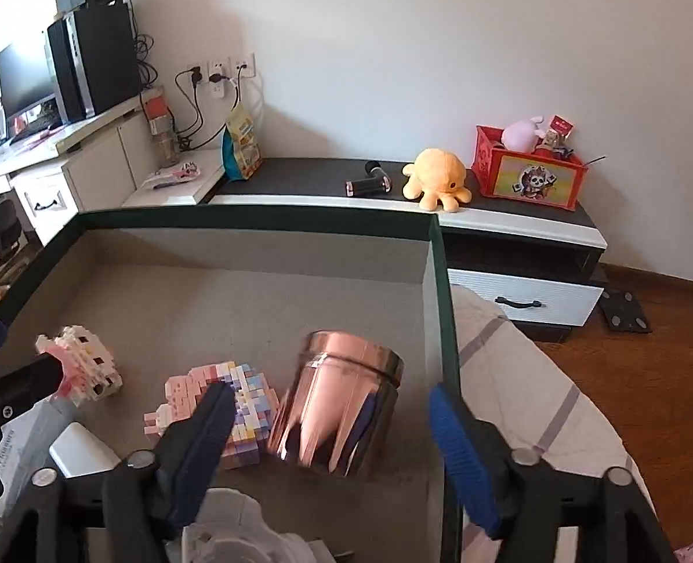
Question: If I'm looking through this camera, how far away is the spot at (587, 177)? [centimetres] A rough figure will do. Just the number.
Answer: 108

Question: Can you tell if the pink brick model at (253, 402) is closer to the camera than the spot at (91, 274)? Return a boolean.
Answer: true

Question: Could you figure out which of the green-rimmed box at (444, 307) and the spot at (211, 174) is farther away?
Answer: spot at (211, 174)

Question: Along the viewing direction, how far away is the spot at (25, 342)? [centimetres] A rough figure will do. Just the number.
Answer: 17

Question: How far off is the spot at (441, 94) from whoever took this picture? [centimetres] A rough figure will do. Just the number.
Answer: 100

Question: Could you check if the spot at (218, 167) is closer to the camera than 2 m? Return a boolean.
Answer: true

